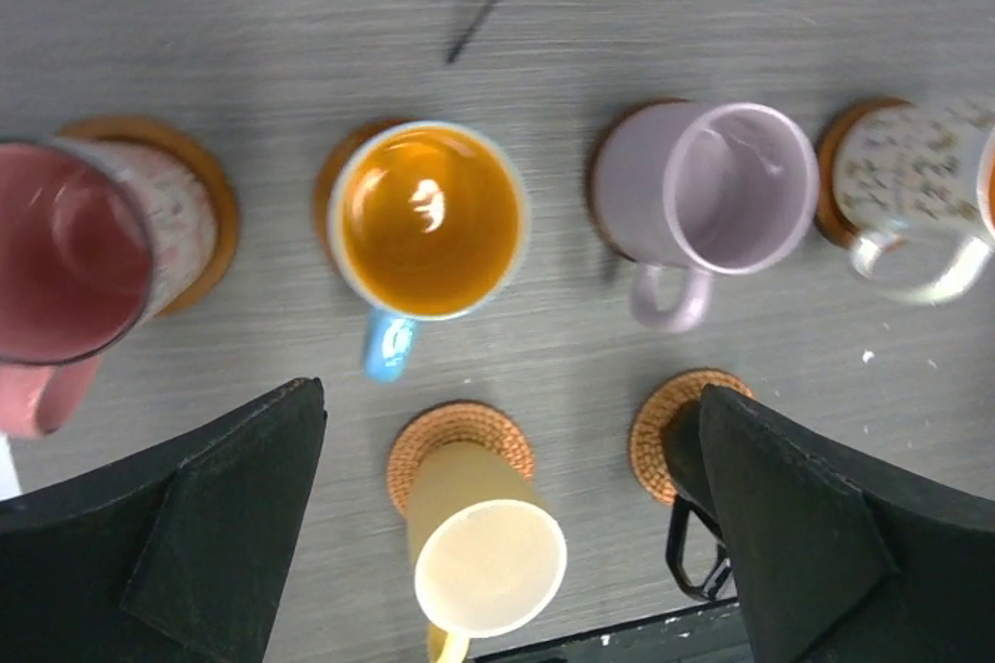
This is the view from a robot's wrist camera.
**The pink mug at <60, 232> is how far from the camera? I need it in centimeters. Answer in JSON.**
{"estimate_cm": 34}

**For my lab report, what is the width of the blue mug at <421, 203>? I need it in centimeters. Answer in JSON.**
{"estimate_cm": 8}

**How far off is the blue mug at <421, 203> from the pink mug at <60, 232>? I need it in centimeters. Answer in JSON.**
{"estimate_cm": 19}

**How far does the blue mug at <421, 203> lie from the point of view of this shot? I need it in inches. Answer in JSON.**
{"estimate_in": 15}

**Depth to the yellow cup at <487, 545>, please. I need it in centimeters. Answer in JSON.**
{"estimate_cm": 36}

